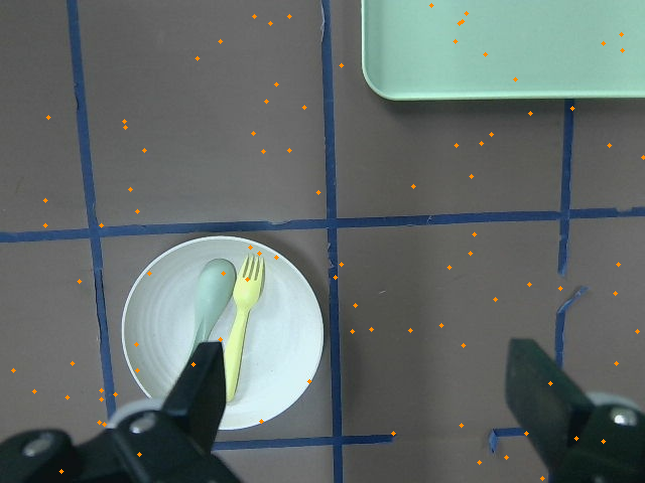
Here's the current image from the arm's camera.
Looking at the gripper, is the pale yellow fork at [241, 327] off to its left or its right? left
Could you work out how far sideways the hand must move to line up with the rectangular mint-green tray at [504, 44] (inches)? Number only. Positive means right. 5.8
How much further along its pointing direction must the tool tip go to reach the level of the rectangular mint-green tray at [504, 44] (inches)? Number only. 13.2
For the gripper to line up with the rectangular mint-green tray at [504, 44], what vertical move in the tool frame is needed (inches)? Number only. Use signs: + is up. 6.4
